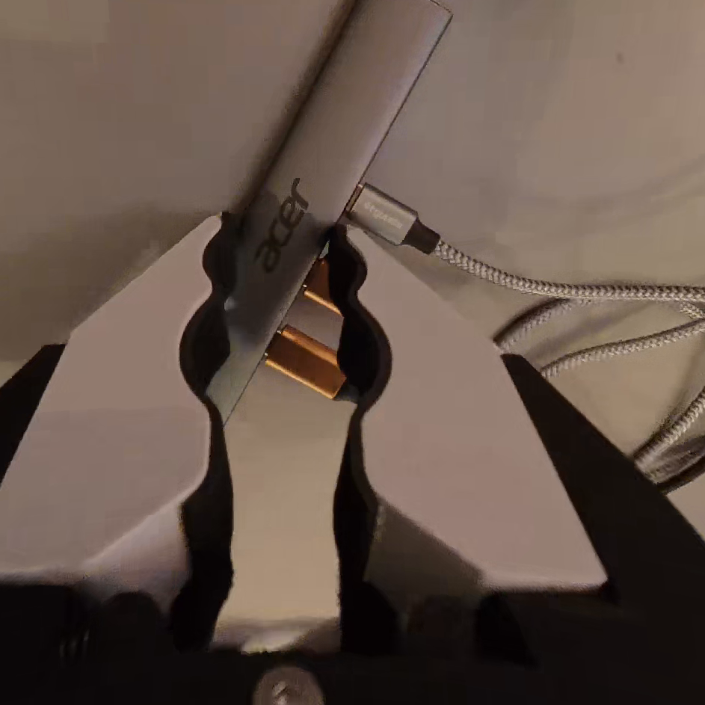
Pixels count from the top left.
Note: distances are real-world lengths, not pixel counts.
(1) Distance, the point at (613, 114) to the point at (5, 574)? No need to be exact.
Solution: 18 cm
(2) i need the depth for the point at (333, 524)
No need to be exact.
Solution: 20 cm
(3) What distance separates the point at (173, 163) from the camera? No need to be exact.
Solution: 14 cm
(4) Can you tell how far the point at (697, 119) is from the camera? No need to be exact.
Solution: 18 cm
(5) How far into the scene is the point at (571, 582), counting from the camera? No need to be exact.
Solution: 7 cm
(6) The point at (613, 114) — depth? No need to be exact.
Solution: 17 cm
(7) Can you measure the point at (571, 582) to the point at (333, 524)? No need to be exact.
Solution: 14 cm
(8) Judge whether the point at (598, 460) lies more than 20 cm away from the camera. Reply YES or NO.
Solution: NO
